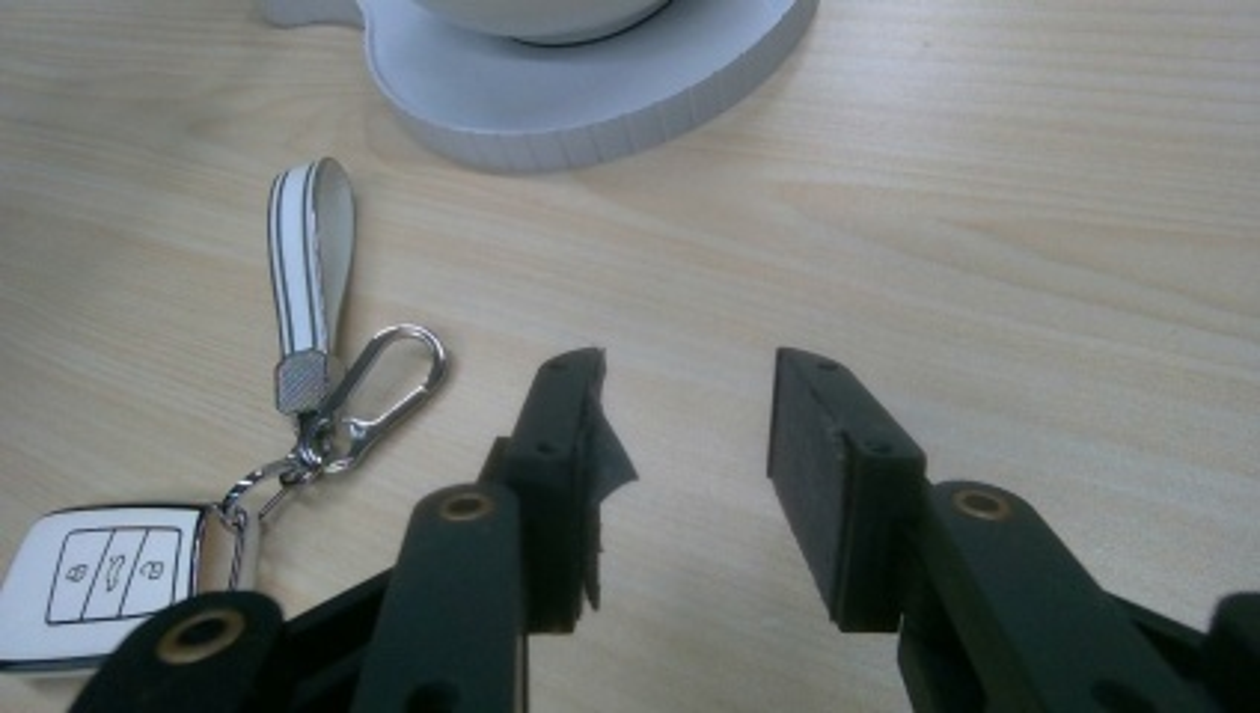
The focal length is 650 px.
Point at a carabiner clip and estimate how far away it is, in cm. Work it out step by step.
Location: (331, 453)
Edge pixels: (345, 376), (393, 424)
Apparent size = √((393 - 345)² + (424 - 376)²) = 68 px
Actual size ≈ 1.9 cm
Distance from the camera = focal length · actual size / apparent size = 650 · 1.9 / 68 = 18.2 cm
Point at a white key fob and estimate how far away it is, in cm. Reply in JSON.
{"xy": [117, 560], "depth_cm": 15.4}
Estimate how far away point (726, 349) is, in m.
0.163
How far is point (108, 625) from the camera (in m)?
0.148
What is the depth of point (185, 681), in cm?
5.1
